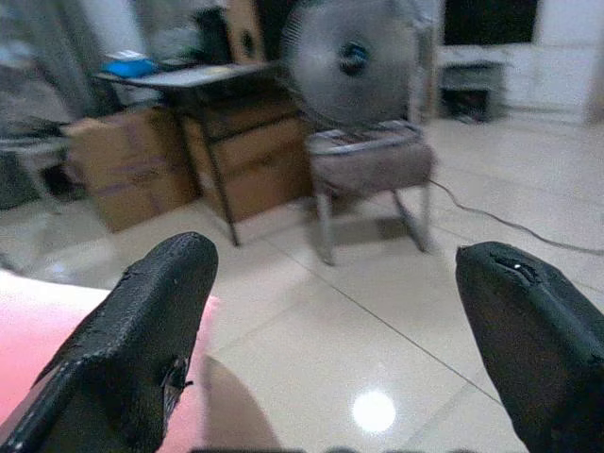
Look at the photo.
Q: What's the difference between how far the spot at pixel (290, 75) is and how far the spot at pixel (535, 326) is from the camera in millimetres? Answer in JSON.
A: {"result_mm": 1176}
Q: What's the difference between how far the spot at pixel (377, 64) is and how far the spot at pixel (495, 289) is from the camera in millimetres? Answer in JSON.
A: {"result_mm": 1119}
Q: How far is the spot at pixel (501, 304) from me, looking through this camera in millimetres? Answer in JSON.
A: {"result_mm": 79}
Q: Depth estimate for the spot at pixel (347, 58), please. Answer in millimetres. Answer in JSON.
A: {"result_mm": 1170}
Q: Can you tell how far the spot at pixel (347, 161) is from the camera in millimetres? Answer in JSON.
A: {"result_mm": 1208}
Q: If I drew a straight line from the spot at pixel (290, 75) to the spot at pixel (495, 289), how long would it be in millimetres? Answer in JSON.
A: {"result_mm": 1270}
